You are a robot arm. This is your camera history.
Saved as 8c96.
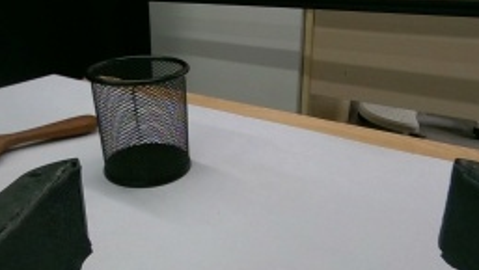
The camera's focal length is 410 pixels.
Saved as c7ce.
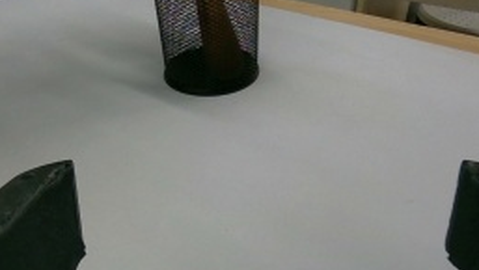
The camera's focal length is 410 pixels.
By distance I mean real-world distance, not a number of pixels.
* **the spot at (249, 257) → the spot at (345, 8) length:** 147.6 cm.
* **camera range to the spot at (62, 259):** 7.6 cm.
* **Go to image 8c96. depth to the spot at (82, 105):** 56.3 cm.
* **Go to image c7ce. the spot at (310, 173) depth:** 24.9 cm.
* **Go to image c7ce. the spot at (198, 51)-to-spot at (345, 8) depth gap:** 121.4 cm.
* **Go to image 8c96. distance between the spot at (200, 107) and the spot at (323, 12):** 106.2 cm.
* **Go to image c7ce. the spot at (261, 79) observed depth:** 35.1 cm.
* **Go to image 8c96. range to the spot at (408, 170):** 38.3 cm.
